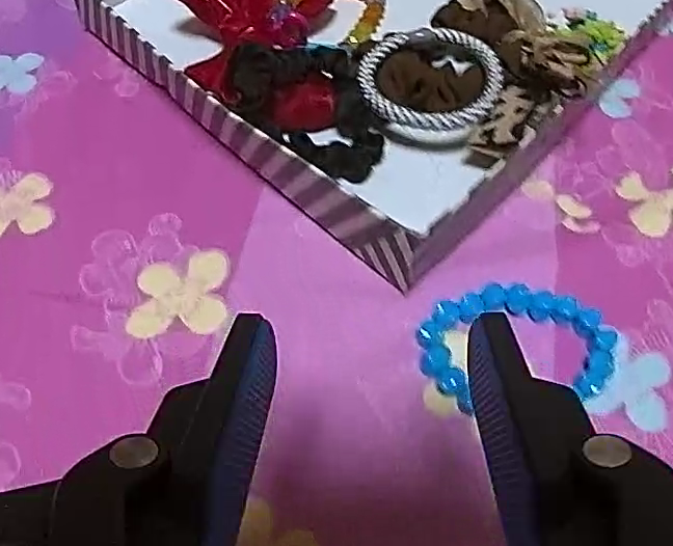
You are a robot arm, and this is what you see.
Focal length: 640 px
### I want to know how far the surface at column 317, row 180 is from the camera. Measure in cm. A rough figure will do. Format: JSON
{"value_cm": 21}

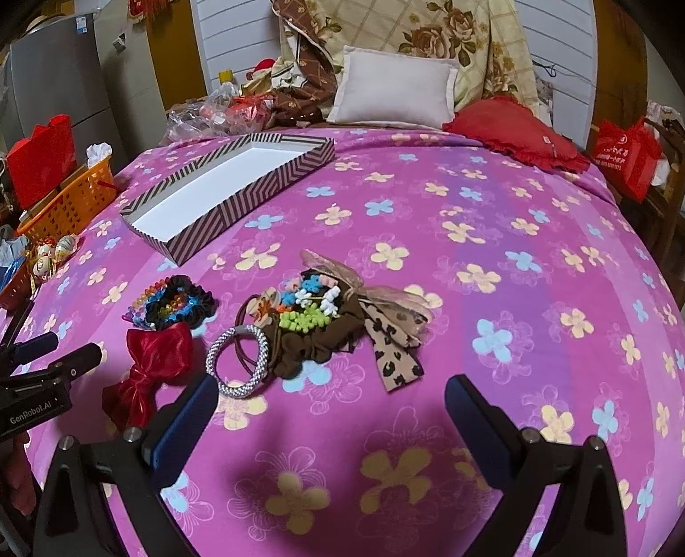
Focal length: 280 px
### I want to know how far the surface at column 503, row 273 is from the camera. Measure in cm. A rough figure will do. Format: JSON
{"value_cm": 24}

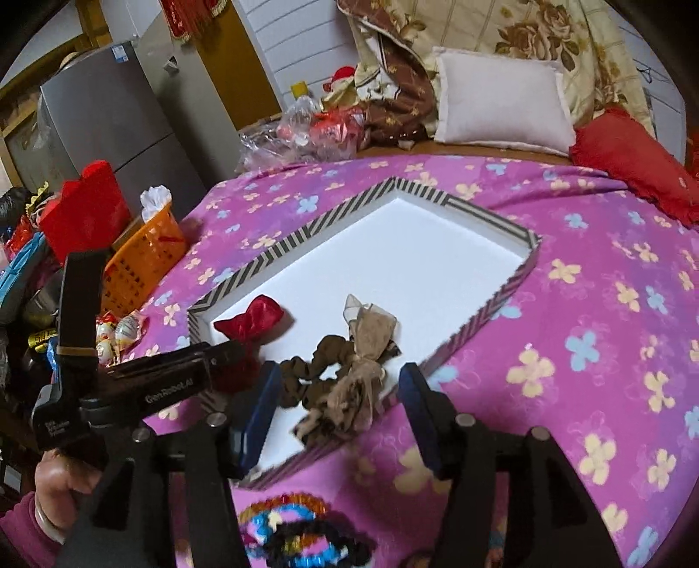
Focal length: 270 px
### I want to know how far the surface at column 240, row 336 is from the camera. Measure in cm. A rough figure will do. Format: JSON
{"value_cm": 26}

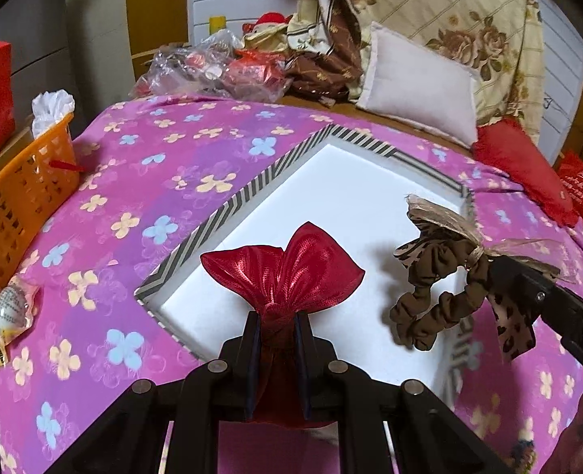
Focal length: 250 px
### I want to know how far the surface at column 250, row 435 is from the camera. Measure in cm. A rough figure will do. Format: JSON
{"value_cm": 12}

